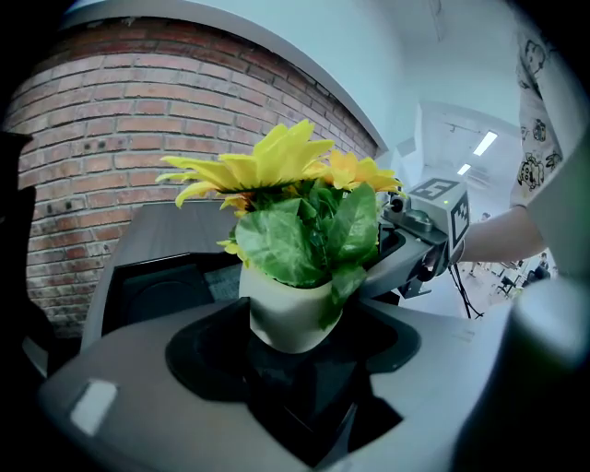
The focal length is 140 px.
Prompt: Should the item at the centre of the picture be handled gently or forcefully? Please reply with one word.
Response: Gently

Prompt: Please estimate how far the spot at pixel (178, 216) lies from the spot at pixel (206, 155). Report lengths in centimetres.
Response: 24.9 centimetres

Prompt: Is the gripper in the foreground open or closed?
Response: Open, with its jaws apart

Prompt: Estimate, in the real 3D scene, the distance from the spot at pixel (314, 222) to the small white pot at (286, 317). Report lengths in centimetres.
Response: 6.0 centimetres

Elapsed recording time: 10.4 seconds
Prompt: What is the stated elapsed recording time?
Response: 10.4 seconds

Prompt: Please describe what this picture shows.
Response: A white pot of yellow flowers with green leaves stands in front of a brick wall, with black gripper jaws near it and a person's arm beside a marked device on the right.

Prompt: Less than 4 centimetres between the lens and the spot at pixel (290, 336)? Reply YES or NO.
Response: NO

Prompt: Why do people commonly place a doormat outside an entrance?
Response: It allows people to wipe dirt and moisture from their shoes before they enter.

